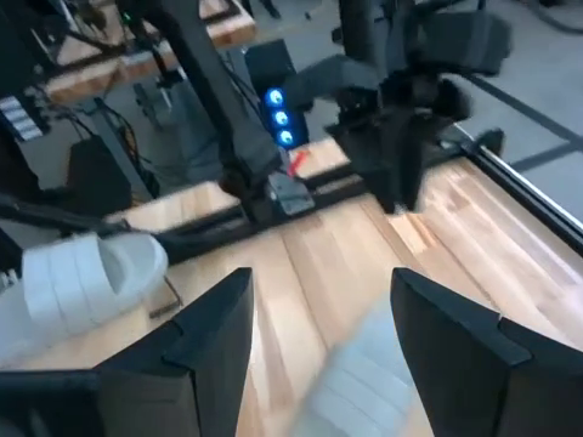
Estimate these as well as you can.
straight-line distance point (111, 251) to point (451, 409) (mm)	441
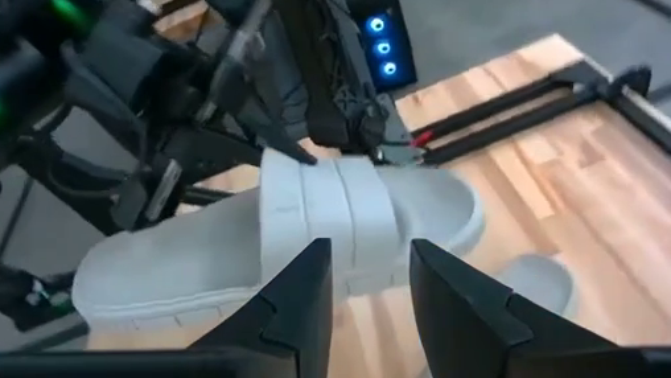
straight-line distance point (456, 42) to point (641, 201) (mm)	1898
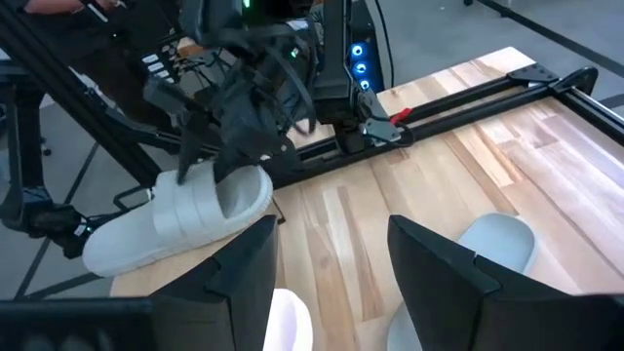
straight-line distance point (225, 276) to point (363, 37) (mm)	1911
